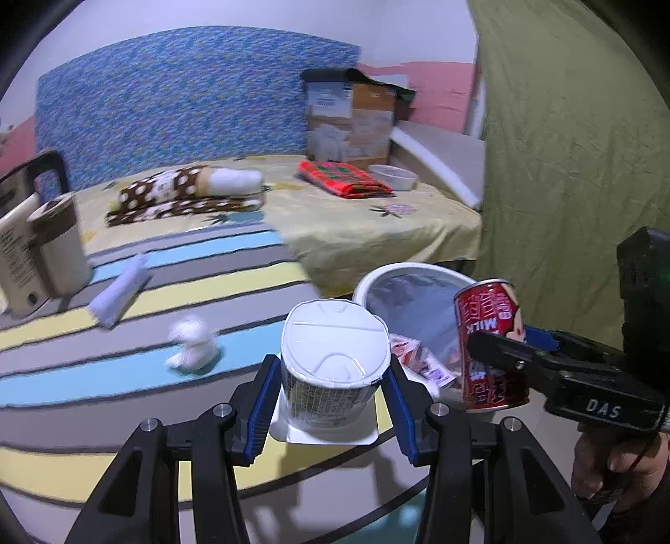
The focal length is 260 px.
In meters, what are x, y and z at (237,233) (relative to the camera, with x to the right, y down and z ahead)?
(-0.157, -0.100, 0.404)

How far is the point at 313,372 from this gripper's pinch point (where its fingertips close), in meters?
0.040

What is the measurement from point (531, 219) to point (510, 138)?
0.332 m

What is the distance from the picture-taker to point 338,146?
3.704 feet

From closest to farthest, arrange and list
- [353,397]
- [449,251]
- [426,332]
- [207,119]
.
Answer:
[353,397] → [426,332] → [449,251] → [207,119]

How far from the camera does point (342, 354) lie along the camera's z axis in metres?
0.099

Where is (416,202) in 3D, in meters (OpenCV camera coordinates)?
(0.334, -0.360, 0.940)

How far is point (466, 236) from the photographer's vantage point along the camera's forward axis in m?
0.857

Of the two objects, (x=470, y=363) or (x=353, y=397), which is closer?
(x=353, y=397)

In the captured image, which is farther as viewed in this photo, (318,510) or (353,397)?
(318,510)

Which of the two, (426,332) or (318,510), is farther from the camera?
(426,332)

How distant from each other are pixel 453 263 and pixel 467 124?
70.7cm

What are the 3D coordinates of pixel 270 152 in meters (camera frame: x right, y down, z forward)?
(-0.353, -0.813, 1.298)

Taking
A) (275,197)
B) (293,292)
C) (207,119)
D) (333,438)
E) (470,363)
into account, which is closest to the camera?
(333,438)

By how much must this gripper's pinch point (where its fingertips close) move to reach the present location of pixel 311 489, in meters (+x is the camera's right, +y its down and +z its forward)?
(-0.013, 0.098, 0.007)

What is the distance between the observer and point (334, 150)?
1158 mm

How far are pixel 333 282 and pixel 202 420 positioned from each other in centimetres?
61.5

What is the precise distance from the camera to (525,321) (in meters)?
0.852

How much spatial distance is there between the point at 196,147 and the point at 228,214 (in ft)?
2.630

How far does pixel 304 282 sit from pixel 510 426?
28.4cm

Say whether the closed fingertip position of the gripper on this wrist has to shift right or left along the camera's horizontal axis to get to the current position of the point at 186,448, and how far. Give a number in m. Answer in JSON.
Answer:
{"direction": "left", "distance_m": 0.045}

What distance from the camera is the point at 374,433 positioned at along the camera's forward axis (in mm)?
129

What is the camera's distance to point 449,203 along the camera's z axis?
3.166 feet

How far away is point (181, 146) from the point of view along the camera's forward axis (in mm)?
1006

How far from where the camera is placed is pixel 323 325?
4.23 inches

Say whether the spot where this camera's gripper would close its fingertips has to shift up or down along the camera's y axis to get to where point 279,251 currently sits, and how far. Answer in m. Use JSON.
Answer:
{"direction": "up", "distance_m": 0.097}

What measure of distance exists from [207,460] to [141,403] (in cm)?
17.4
